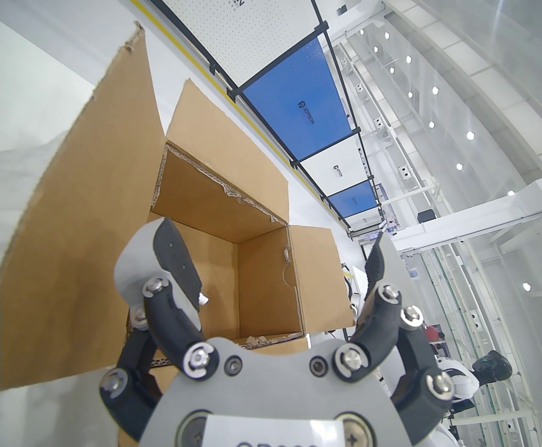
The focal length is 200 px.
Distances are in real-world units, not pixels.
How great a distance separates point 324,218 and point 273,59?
283.0 centimetres

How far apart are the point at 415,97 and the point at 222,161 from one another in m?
7.583

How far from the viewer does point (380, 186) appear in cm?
590.2

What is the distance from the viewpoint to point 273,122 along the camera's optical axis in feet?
8.690

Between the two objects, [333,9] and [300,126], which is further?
[333,9]

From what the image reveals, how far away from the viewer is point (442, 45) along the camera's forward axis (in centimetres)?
395.1

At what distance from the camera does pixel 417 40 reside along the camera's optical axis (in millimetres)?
4580

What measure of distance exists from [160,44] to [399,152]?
6.371 meters

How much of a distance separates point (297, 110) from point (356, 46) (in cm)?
571.8

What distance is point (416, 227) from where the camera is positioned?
16.933 ft

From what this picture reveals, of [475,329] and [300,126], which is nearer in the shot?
[300,126]

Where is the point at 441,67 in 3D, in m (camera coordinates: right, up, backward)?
(3.907, 3.705, -4.374)

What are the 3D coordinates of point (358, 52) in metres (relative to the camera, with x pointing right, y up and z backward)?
(2.530, 5.289, -5.915)

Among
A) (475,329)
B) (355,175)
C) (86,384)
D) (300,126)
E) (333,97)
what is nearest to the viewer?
(86,384)

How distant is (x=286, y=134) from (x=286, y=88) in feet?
2.144

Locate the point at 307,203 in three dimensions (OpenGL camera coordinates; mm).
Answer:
(535, 353, -3465)

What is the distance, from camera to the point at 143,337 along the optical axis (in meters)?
0.078

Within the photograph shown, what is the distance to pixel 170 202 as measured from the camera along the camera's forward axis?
334 millimetres

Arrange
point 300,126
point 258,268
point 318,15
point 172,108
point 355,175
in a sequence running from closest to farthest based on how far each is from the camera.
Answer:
1. point 258,268
2. point 172,108
3. point 318,15
4. point 300,126
5. point 355,175

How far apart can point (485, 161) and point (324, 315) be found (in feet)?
20.513

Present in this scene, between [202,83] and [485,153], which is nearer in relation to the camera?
[202,83]

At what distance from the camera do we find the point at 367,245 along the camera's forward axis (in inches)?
238.72

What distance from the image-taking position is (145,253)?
0.275 ft
